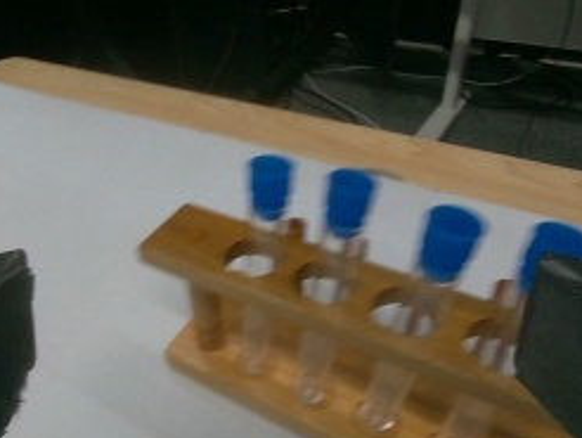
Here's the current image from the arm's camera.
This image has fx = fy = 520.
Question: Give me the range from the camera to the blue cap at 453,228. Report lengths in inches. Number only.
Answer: 5.6

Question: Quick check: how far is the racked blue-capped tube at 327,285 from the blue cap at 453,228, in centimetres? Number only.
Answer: 5.3

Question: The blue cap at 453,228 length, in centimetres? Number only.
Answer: 2.2

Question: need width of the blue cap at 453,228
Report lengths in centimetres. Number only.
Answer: 1.3

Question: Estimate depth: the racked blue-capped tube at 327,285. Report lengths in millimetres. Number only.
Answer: 185

